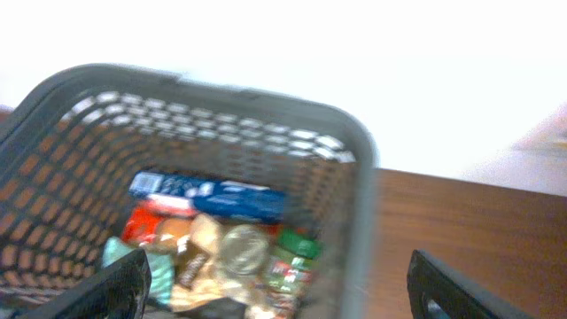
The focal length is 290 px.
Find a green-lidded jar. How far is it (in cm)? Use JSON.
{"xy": [296, 252], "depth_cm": 41.9}
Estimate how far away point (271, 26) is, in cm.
38.5
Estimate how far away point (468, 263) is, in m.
0.52
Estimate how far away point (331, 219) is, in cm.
37.7
